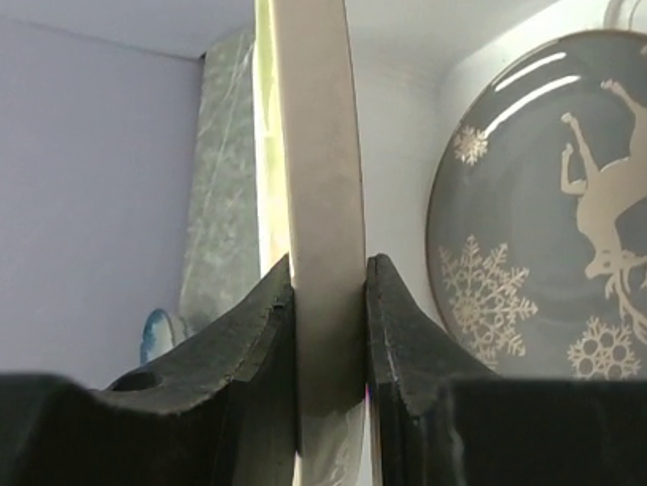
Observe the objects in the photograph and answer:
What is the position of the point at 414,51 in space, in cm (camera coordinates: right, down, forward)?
(6.4, -13.6, 43.0)

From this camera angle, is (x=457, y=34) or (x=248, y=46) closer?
(x=457, y=34)

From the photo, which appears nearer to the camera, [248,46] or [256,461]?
[256,461]

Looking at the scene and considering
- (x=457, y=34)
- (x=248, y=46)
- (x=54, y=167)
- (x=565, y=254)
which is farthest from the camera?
(x=54, y=167)

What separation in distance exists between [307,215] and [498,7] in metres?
0.326

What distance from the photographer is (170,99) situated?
3.058ft

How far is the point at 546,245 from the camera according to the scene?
0.364 m

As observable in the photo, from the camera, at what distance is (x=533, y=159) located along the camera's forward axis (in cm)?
37.3

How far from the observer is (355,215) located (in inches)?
4.64

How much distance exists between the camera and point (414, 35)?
1.355 ft

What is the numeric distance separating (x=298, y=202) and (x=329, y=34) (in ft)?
0.107

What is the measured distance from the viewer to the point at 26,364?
84.2 centimetres

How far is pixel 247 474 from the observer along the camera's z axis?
6.9 cm

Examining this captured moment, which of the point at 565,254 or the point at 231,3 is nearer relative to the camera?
the point at 565,254

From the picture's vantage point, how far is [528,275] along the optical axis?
1.216 feet

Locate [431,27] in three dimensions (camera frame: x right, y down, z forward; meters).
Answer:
(0.072, -0.144, 0.403)

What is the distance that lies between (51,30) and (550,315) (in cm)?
76.5

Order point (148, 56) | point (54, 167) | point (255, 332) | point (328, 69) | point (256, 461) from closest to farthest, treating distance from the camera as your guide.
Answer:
point (256, 461)
point (255, 332)
point (328, 69)
point (54, 167)
point (148, 56)

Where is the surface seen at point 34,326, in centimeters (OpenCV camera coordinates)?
(-37.6, 10.7, 84.5)

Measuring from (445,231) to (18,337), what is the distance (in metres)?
0.640

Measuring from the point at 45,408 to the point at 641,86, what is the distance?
0.346m

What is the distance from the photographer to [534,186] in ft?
1.222

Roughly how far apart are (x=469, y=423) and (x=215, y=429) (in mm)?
30
